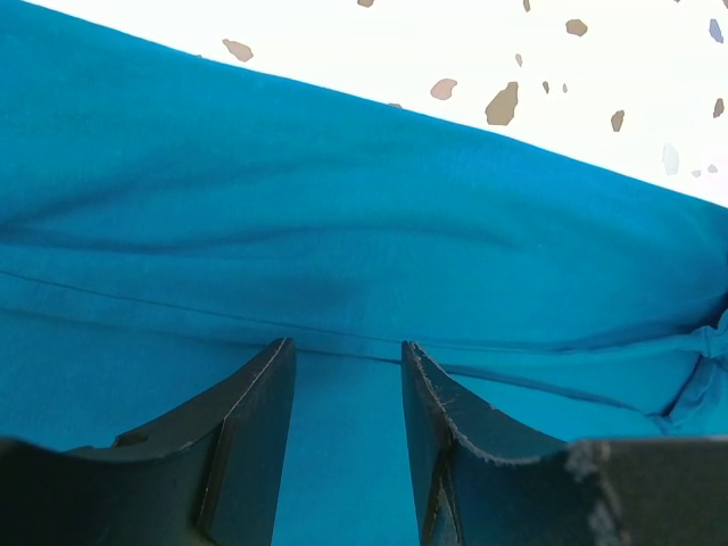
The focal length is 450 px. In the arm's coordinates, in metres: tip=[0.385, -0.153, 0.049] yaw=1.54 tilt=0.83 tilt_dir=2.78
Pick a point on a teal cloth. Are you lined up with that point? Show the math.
Teal cloth: at (200, 209)
Where the gripper would land if it went straight down: (320, 330)
Offset right in the image ≈ -0.045 m
Offset up in the image ≈ 0.048 m
Image right, in the arm's axes = (cos(yaw), sin(yaw)) = (cos(1.54), sin(1.54)) = (0.031, 1.000)
Image up, in the arm's axes = (-sin(yaw), cos(yaw)) = (-1.000, 0.031)
Move = offset right · image right + offset up · image up = -0.045 · (0.031, 1.000) + 0.048 · (-1.000, 0.031) = (-0.049, -0.044) m
Target = tip + move = (0.385, -0.153) + (-0.049, -0.044) = (0.336, -0.197) m
Length of the move = √((-0.049)² + (-0.044)²) = 0.066 m
Lined up (within 0.02 m)? 0.066 ≥ 0.02, so no
